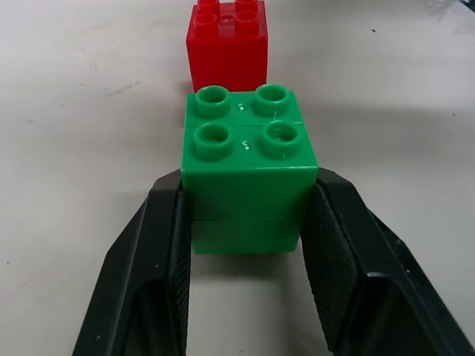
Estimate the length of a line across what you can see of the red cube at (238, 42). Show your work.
Physical span ≈ 3.2 cm
Endpoints: (186, 42), (267, 42)
Apparent span = 267 - 186 = 81 px
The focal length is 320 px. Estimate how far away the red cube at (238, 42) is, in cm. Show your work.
Depth = focal length · physical span / apparent span = 320 · 3.2 / 81 = 12.6 cm
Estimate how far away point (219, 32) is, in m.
0.13
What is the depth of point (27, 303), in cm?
10.0
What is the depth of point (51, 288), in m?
0.10
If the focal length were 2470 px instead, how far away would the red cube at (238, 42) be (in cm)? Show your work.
Depth = focal length · physical span / apparent span = 2470 · 3.2 / 81 = 97.6 cm
